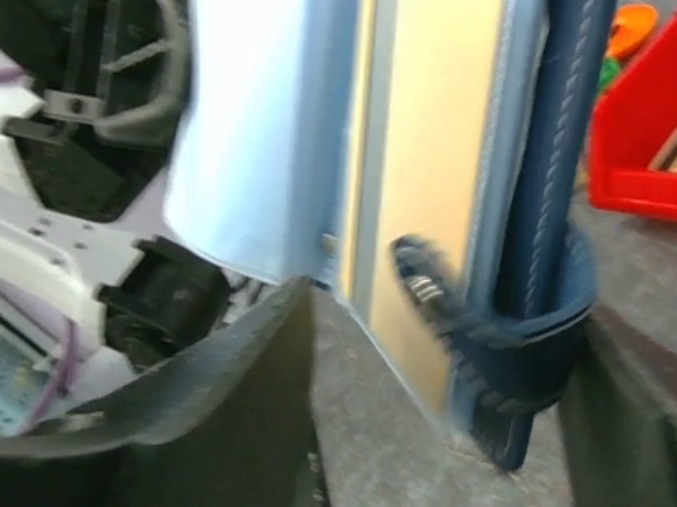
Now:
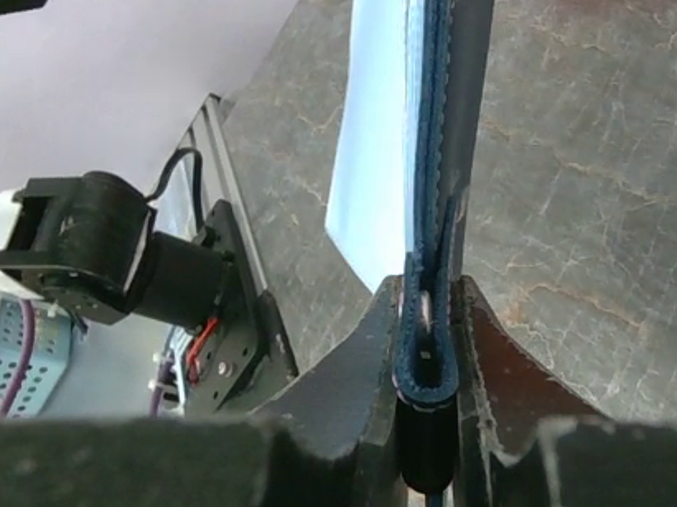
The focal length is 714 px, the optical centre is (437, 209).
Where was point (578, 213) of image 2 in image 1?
hidden
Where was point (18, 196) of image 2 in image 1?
[142, 244]
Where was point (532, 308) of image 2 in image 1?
hidden
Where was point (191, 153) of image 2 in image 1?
hidden
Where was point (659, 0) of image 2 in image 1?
out of view
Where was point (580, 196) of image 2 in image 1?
hidden
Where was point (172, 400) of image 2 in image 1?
hidden
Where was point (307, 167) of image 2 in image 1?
hidden
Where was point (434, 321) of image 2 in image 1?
on the gripper
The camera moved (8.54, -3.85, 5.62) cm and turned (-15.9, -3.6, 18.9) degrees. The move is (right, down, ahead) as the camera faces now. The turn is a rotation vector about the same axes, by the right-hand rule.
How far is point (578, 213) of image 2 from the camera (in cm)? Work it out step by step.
Same point in image 1: hidden, so can't triangulate
Depth ≈ 30.7 cm
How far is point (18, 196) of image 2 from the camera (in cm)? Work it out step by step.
Same point in image 1: (142, 244)
Lens distortion: small
Without the rotation = (142, 244) rotated by (15.9, 3.6, -18.9) degrees = (185, 135)
Parallax in x = 185 - 18 = 167 px
Pixels from centre = 185 - 437 = -252 px
Depth = (focal length × move right - pixels from centre × move ahead) / parallax = (714 × 8.54 - (-252) × 5.62) / 167 = (6097.56 - (-1416.24)) / 167 = 7513.8 / 167 = 45.0 cm
